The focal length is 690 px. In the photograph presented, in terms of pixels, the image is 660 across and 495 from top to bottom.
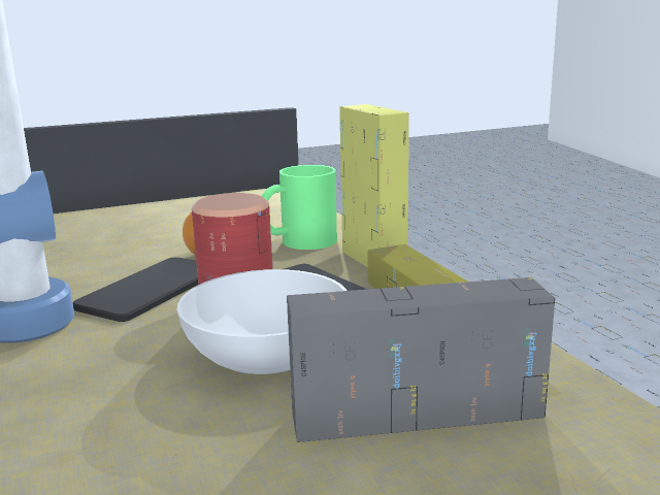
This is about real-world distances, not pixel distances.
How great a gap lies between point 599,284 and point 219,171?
1890 mm

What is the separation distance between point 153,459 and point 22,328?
0.24 m

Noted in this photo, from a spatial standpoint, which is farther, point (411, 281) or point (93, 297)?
point (93, 297)

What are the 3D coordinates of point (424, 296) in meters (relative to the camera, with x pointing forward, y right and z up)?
(0.469, 0.064, -0.033)

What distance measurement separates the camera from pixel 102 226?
984 millimetres

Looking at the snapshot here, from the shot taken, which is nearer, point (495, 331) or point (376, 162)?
point (495, 331)

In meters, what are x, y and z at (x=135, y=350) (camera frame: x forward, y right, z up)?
(0.611, -0.172, -0.091)

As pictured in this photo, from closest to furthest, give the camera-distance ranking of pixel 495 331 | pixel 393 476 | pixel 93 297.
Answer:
pixel 393 476 → pixel 495 331 → pixel 93 297

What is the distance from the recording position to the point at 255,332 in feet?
2.05

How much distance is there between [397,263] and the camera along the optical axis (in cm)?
69.3

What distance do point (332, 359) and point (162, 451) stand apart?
13.2cm

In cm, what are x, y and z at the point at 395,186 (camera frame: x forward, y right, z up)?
(74.6, 7.1, 6.6)

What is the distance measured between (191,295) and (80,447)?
0.539ft

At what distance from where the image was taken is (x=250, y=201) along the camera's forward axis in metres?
0.66

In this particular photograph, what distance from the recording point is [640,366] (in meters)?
1.98

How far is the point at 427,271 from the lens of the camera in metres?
0.67

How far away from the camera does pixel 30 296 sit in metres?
0.64

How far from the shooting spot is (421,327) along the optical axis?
17.95 inches

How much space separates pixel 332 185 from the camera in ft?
2.80

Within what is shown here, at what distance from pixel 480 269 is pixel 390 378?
2.36 meters

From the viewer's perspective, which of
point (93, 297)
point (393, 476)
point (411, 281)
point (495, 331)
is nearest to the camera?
point (393, 476)
